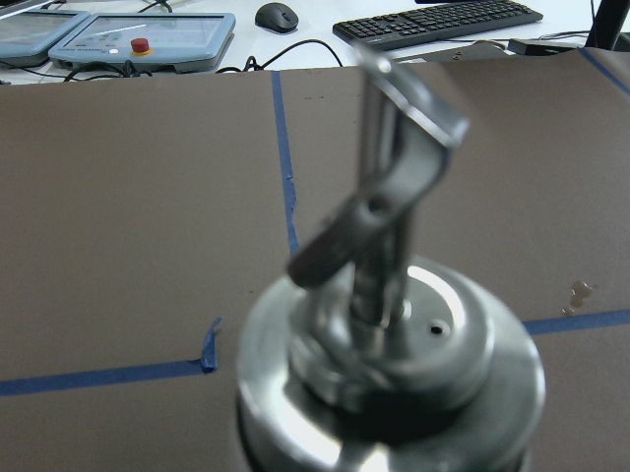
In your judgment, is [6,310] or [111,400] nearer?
[111,400]

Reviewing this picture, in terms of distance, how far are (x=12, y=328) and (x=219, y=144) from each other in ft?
0.77

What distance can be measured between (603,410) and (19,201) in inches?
17.27

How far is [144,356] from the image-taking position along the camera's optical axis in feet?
0.88

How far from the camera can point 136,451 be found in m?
0.23

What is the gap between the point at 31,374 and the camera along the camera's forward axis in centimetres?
25.9

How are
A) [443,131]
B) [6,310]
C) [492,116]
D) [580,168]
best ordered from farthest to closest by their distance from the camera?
[492,116]
[580,168]
[6,310]
[443,131]

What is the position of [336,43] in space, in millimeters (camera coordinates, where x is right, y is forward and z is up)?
(39, 892, 374)

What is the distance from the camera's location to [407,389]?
6.47 inches

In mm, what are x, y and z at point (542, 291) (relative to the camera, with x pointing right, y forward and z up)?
(152, 305, -38)

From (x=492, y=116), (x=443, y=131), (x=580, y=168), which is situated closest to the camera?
(x=443, y=131)

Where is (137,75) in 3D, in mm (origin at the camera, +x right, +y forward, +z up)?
(-302, 767, 269)

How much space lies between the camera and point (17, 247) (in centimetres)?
33.5

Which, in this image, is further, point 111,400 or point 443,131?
point 111,400

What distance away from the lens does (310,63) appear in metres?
0.82

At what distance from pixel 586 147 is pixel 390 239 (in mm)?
380

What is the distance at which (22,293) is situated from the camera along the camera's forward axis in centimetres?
30.3

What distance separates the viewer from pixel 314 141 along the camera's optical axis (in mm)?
443

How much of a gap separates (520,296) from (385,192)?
20.8 cm

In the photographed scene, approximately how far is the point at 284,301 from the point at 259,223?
0.16 metres

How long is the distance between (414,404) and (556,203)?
0.28m

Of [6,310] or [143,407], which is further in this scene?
[6,310]

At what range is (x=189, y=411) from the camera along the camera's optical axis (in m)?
0.24
